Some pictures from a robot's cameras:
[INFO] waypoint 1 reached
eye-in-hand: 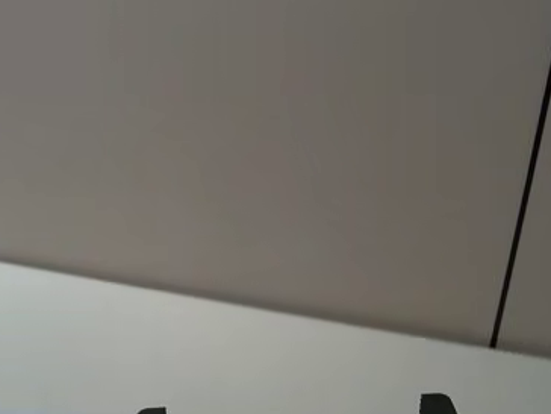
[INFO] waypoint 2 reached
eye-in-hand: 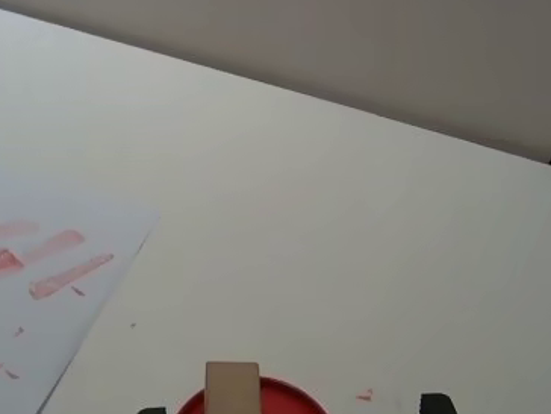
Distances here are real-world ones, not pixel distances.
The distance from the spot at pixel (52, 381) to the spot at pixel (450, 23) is 31.6 cm.
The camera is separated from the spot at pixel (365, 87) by 43.2 cm.
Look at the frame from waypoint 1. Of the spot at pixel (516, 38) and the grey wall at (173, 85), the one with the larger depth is the grey wall at (173, 85).
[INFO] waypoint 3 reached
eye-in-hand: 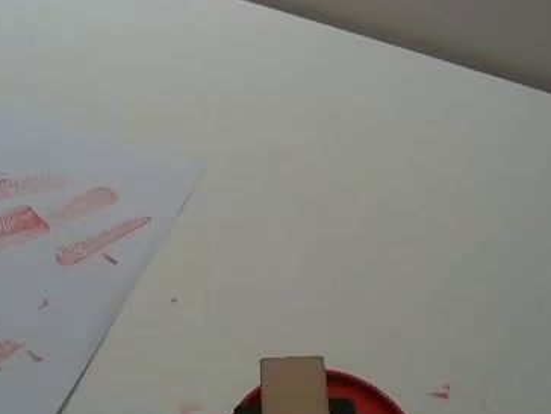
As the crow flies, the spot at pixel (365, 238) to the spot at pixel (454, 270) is 4.1 cm.
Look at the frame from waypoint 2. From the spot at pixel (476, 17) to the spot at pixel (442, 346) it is 21.9 cm.
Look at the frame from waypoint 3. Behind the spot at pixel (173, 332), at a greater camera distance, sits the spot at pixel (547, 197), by 6.9 cm.
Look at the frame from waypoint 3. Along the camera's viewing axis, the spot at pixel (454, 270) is 25.9 cm out.
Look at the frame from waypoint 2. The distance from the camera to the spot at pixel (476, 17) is 38.5 cm.
